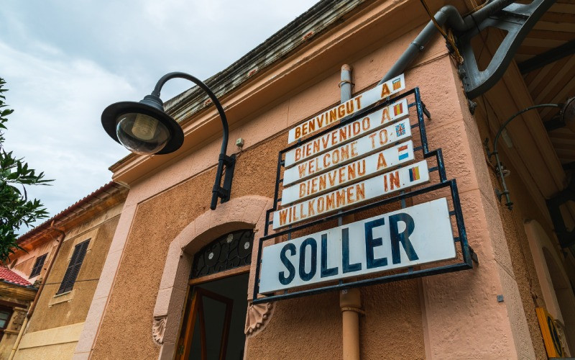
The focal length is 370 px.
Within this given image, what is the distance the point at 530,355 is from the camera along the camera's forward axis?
2129 millimetres

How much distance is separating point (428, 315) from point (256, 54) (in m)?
3.94

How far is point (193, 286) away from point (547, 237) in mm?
4334

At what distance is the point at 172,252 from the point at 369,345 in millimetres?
2756

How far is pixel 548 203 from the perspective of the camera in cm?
564

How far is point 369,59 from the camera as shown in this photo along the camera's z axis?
376cm

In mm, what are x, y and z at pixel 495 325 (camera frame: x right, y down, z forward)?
(1124, 786, 2018)

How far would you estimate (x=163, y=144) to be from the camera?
3676mm

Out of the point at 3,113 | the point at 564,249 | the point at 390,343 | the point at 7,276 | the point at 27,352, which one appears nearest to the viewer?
the point at 390,343

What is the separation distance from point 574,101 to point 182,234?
412cm

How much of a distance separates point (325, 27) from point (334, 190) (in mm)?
2001

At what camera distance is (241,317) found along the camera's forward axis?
7.02 m

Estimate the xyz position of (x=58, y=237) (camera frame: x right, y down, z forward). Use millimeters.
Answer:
(-5334, 1331, 8703)

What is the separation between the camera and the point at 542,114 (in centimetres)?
502

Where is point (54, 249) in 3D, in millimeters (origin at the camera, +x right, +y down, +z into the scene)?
(-5325, 1588, 8555)

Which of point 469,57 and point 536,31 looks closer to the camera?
point 469,57

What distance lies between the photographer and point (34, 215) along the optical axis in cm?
393

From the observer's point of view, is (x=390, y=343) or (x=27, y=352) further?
(x=27, y=352)

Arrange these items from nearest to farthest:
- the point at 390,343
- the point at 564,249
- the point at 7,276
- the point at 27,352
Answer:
1. the point at 390,343
2. the point at 564,249
3. the point at 27,352
4. the point at 7,276

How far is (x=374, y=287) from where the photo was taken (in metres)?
2.62

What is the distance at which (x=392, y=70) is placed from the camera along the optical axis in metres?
3.23

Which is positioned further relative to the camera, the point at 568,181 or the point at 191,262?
the point at 568,181

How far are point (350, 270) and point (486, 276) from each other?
804 mm
